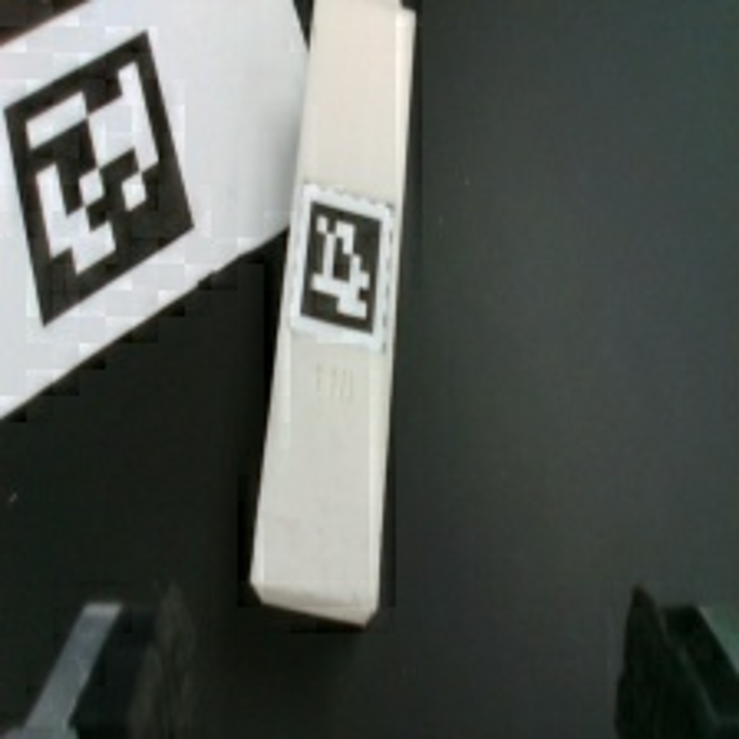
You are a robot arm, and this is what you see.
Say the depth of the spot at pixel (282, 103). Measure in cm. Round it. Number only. 18
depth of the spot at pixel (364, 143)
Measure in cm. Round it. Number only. 15
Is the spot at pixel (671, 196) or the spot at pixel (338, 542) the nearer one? spot at pixel (338, 542)
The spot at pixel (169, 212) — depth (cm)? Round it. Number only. 17
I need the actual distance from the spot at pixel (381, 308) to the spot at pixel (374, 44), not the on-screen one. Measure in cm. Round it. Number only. 5
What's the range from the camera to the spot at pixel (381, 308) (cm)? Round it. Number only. 14
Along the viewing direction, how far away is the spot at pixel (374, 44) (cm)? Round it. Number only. 15
